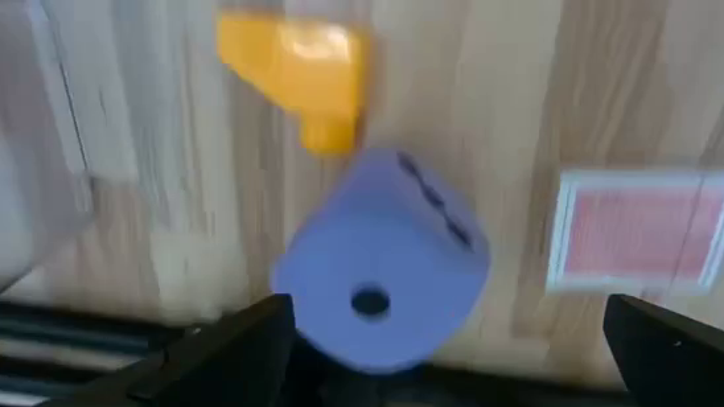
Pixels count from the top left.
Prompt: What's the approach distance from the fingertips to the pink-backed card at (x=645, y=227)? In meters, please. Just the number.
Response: 0.119

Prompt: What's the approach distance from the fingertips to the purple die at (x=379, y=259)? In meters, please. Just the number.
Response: 0.061

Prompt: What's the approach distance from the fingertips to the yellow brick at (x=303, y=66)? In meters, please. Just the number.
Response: 0.104

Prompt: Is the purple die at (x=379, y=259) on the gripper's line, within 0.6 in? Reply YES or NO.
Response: NO

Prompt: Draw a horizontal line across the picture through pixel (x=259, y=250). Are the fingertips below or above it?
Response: below

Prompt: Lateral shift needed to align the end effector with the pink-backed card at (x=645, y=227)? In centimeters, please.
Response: 11.2 right

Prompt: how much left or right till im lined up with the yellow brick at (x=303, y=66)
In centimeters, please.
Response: 5.9 left

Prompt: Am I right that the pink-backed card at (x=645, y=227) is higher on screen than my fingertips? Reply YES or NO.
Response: YES

